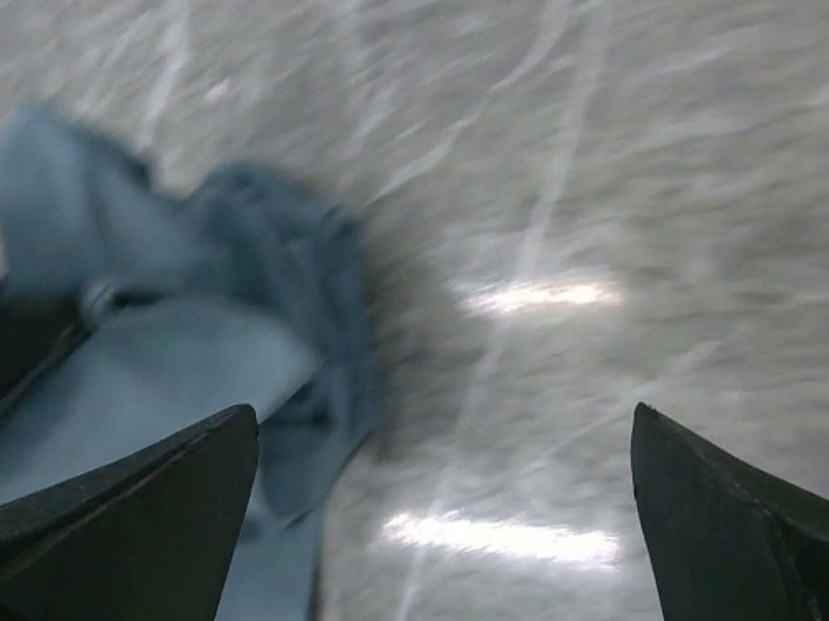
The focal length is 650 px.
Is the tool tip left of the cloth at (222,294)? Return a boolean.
false
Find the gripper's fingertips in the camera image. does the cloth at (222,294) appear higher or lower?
higher
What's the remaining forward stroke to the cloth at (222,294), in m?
approximately 0.086 m
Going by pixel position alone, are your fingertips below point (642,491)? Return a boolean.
false
